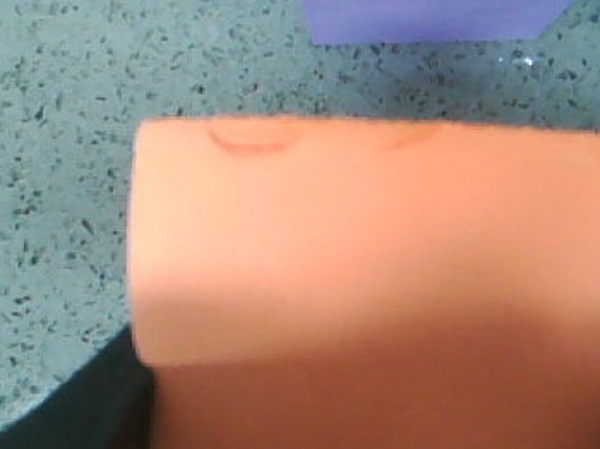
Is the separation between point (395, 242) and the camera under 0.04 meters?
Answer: No.
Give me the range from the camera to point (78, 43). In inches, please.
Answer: Its depth is about 9.0 inches.
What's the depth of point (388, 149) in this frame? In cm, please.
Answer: It's 9.5 centimeters away.
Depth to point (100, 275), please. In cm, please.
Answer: 23.0 centimeters from the camera.
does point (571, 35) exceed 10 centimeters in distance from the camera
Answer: Yes.
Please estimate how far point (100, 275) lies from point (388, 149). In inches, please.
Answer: Straight line: 5.9 inches.
